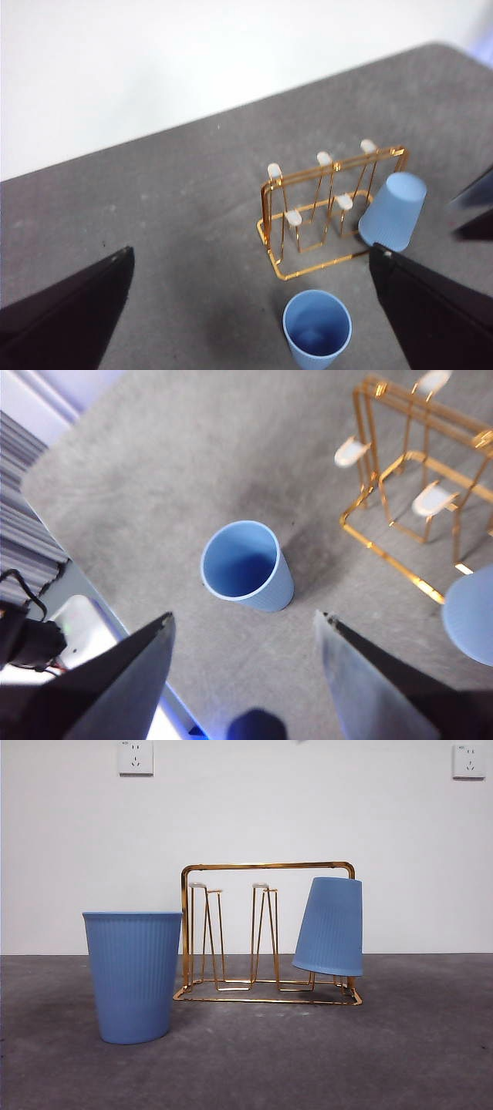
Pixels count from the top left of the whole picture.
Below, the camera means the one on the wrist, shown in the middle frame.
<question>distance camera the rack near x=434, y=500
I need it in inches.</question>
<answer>10.1 inches</answer>
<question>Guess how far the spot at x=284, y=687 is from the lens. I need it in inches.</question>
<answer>14.9 inches</answer>
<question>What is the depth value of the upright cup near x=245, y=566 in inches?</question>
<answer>16.4 inches</answer>
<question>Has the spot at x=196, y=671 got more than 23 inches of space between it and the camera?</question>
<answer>no</answer>
